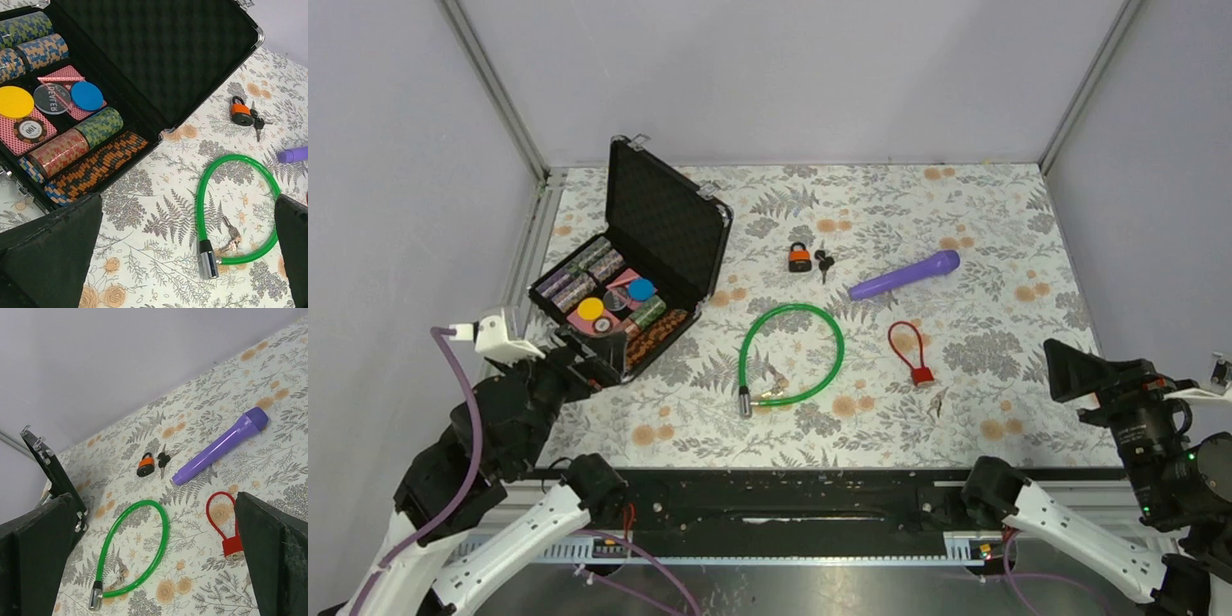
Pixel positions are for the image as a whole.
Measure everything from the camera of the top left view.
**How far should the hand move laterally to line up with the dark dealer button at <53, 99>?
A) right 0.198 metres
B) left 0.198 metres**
B) left 0.198 metres

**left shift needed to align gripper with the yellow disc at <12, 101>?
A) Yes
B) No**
A) Yes

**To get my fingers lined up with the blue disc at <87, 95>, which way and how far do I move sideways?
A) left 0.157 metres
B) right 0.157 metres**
A) left 0.157 metres

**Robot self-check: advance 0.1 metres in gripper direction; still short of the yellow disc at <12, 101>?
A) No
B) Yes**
B) Yes

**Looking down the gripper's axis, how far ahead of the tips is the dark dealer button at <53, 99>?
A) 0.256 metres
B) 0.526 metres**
A) 0.256 metres

